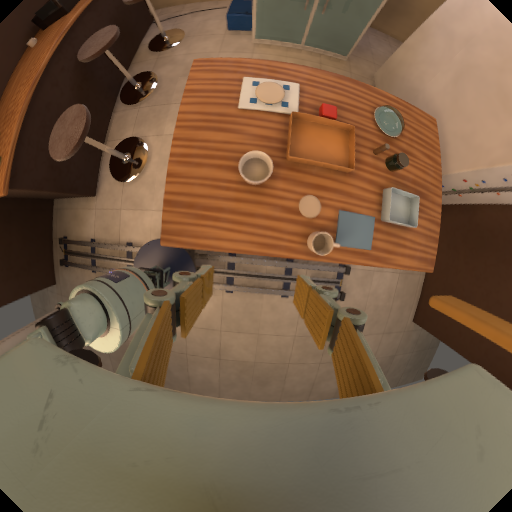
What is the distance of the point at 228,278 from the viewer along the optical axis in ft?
5.245

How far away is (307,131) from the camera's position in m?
0.644

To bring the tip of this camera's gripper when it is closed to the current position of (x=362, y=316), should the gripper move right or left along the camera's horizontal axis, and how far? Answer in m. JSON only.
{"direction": "right", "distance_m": 0.069}

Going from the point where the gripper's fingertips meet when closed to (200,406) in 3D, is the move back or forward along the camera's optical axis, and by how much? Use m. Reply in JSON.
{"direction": "back", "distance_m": 0.173}

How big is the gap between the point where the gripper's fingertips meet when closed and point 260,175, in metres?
0.563

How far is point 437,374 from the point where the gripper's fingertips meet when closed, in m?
0.170

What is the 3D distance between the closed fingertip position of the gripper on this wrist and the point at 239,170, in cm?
51.5

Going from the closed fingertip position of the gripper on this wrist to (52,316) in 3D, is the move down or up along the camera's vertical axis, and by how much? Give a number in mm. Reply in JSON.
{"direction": "down", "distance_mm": 138}

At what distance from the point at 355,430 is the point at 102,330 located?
812 mm

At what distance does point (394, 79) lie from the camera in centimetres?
102.9

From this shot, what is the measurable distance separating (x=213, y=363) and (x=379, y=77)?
3198 mm

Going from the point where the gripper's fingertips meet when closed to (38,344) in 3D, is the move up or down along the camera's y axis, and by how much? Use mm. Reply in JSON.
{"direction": "up", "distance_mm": 16}

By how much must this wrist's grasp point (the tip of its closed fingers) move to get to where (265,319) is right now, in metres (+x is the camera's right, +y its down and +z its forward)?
(0.080, 0.493, 1.479)

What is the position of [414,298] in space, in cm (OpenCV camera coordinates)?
(165.1, 44.3, 170.3)

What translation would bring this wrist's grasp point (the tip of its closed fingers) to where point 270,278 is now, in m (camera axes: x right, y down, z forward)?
(0.112, 0.138, 1.393)

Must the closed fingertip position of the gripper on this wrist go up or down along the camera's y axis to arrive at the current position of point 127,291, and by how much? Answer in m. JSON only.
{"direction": "down", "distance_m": 0.106}

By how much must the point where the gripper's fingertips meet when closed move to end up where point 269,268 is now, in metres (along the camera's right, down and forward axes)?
(0.106, 0.062, 1.409)

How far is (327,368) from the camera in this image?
1790 mm

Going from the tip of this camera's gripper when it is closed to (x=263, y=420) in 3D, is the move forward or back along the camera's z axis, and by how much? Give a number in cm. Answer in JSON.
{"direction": "back", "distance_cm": 17.4}

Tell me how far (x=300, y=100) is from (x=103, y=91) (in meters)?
1.808
